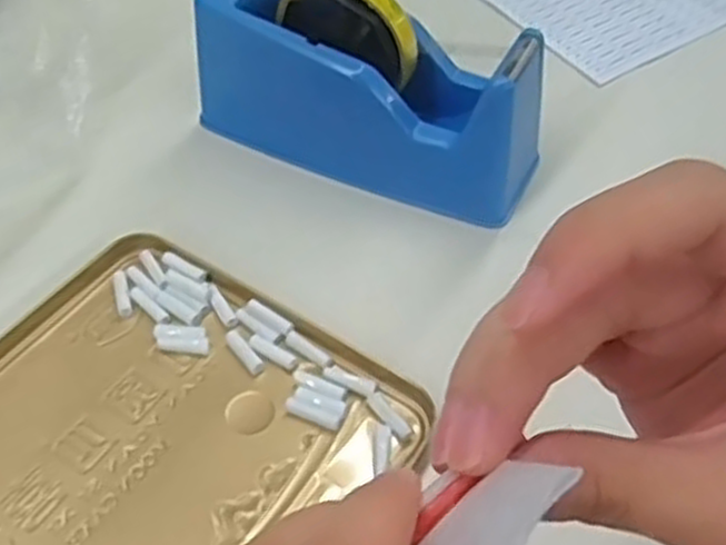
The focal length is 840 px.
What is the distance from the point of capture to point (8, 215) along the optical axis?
0.490m

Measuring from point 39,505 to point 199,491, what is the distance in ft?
0.232

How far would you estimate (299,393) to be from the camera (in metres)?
0.404

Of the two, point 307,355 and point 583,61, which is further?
point 583,61

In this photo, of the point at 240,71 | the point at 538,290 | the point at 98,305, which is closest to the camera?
the point at 538,290

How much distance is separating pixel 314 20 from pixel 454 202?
0.131 m

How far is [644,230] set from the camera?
0.458ft

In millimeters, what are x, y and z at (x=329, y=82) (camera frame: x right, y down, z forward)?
(-19, -105, 462)

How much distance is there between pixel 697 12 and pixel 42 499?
0.531m

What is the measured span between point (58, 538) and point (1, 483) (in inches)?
1.55

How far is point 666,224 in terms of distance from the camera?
14.1cm

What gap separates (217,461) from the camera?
0.388 m

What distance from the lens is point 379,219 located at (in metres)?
0.494

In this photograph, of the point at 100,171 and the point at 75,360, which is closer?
the point at 75,360

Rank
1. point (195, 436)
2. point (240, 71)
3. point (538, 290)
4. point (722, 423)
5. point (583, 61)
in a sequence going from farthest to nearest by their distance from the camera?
point (583, 61), point (240, 71), point (195, 436), point (722, 423), point (538, 290)

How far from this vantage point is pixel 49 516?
1.223ft

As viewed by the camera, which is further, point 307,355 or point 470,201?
point 470,201

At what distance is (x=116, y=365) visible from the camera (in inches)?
16.58

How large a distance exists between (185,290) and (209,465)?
99 millimetres

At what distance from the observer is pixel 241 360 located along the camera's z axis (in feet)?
1.378

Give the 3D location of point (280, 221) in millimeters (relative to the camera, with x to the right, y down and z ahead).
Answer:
(-50, -31, 507)

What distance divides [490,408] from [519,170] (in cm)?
33.7

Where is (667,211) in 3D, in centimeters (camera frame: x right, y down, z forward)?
(5.0, -1.0, 14.1)
